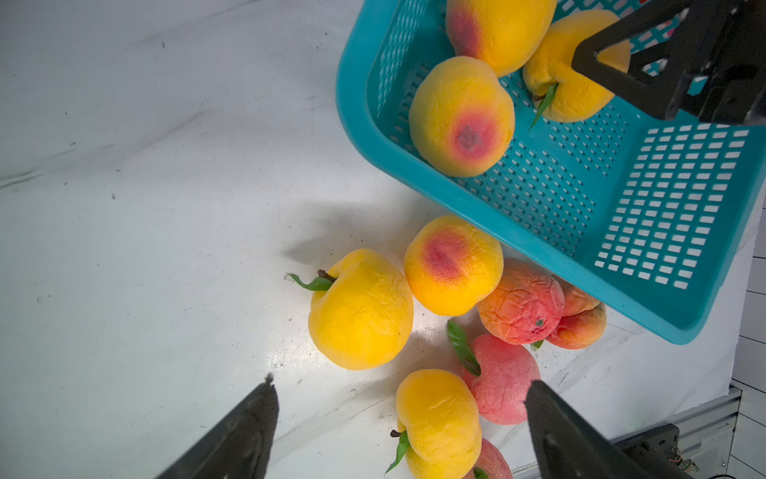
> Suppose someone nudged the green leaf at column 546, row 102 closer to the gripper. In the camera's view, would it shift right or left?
Left
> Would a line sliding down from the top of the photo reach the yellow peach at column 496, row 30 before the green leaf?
Yes
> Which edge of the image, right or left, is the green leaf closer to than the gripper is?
Right
